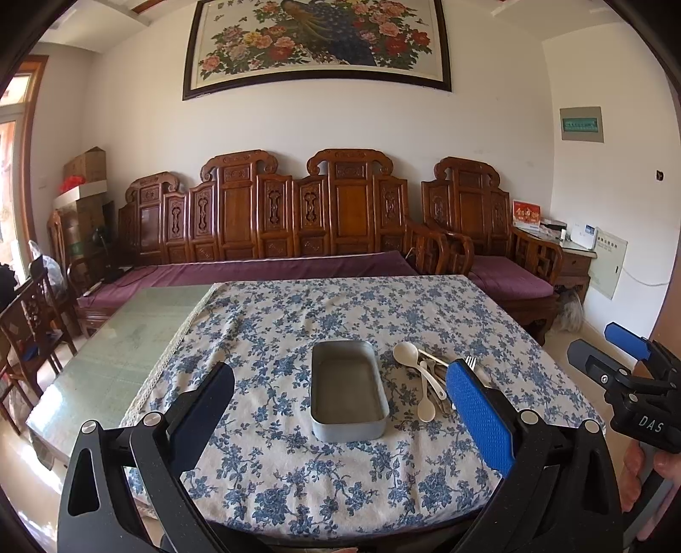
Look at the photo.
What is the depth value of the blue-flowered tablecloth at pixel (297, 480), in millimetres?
305 millimetres.
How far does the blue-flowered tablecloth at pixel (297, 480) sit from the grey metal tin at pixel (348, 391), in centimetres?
20.6 centimetres.
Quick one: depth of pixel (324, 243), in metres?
1.566 metres.
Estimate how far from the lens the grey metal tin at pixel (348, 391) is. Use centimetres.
47.6 centimetres.
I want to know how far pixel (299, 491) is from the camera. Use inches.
11.4 inches.
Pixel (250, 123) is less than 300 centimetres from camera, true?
Yes.
